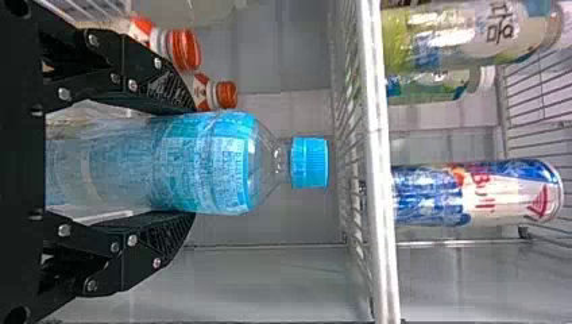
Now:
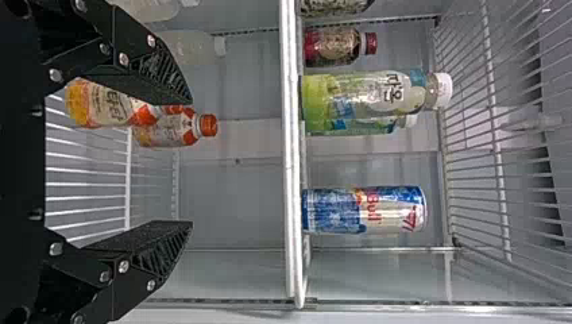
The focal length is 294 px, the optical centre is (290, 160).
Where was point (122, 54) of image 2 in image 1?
moved
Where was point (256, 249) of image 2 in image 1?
[283, 244]
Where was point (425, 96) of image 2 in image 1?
[546, 32]
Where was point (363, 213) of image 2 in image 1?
[468, 199]
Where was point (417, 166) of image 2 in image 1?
[469, 144]
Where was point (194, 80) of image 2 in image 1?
[203, 48]
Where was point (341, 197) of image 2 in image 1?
[434, 177]
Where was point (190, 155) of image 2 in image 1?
hidden
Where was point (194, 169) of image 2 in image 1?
hidden
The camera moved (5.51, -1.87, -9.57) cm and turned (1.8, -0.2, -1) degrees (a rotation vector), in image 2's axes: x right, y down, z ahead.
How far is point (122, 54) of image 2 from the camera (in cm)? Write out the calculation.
In image 1: it moved, so can't triangulate
Estimated depth ~ 12.4 cm
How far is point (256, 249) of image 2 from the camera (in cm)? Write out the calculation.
In image 1: (283, 244)
Lens distortion: small
Corrected for the turn = (283, 244) rotated by (-1.8, 0.2, 1) degrees = (282, 254)
Shift in x = 282 - 256 = 26 px
Pixels from centre = 282 - 290 = -8 px
Depth = (focal length * move right - pixels from centre * move ahead) / shift = (294 * 5.51 - (-8) * (-9.57)) / 26 = (1619.94 - 76.56) / 26 = 1543.38 / 26 = 59.4 cm
